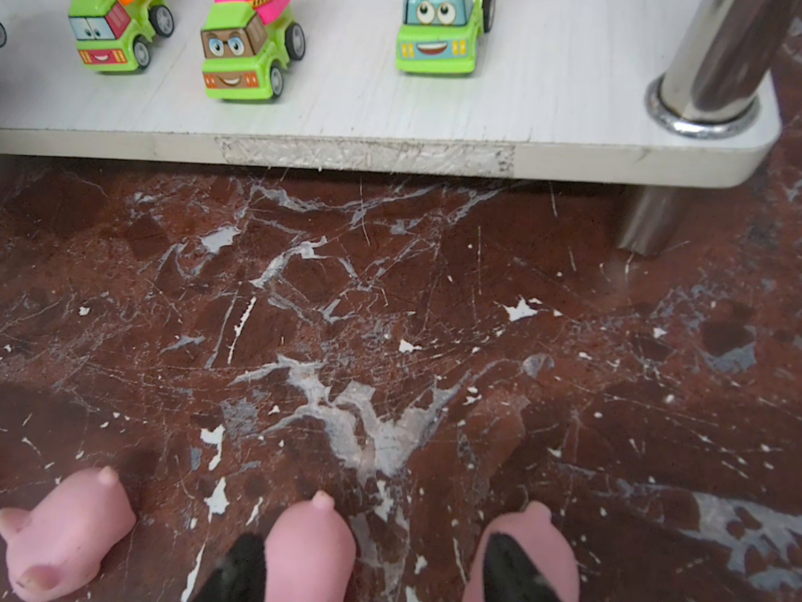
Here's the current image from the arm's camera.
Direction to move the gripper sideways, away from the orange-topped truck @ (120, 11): right.
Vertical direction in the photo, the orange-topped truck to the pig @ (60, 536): down.
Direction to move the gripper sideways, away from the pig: right.
